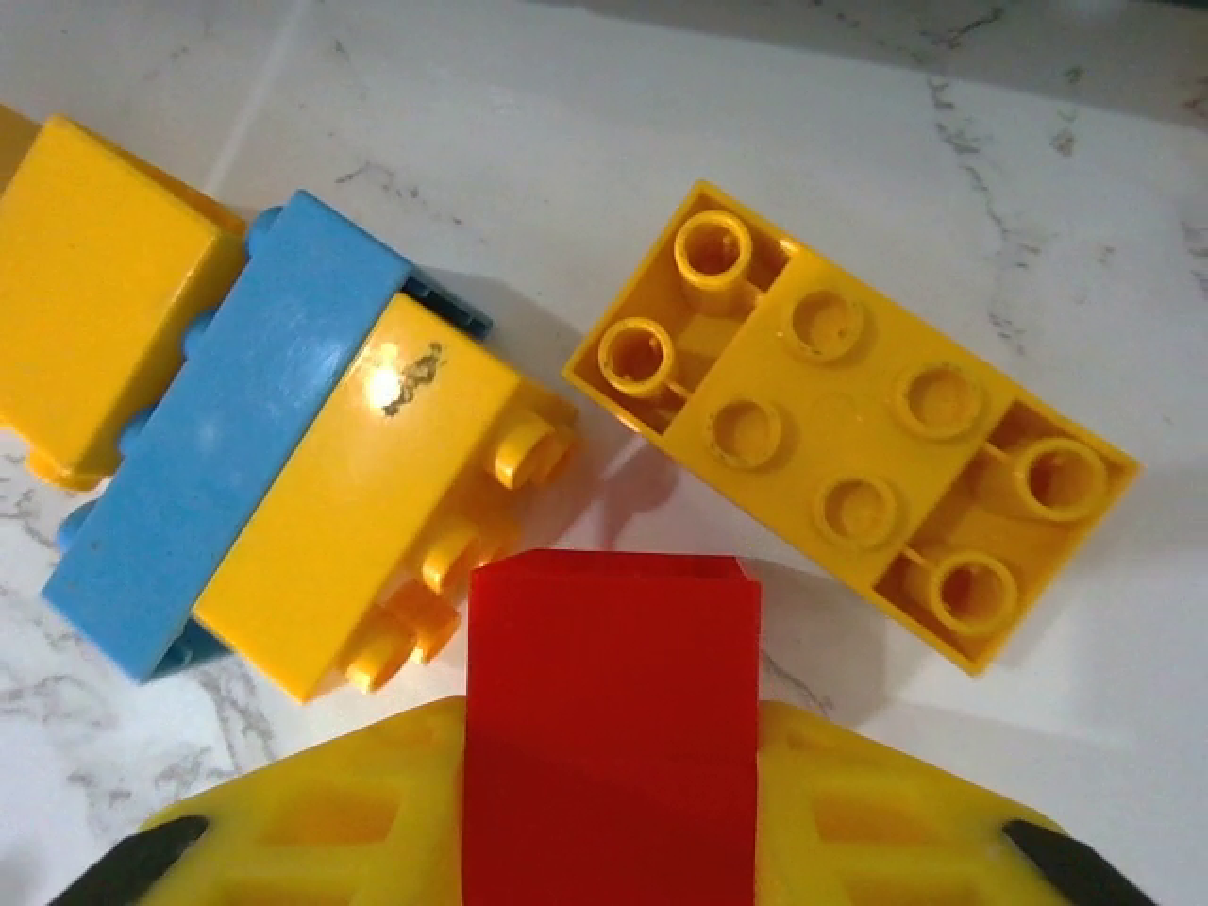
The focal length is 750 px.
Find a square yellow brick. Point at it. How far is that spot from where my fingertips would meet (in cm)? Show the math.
Where the fingertips would meet: pixel (608, 745), depth ~ 9.3 cm
Square yellow brick: pixel (116, 253), depth ~ 9.6 cm
Ahead = object depth - fingertip depth = 9.6 - 9.3 = 0.3 cm
Right of the fingertips ~ -6.4 cm
Down from the fingertips ~ -6.3 cm
Straight-line distance = sqrt(ahead**2 + right**2 + down**2) = sqrt(0.3**2 + (-6.4)**2 + (-6.3)**2) = 9.0 cm
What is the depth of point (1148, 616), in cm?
10.1
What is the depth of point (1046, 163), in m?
0.11
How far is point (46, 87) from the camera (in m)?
0.14
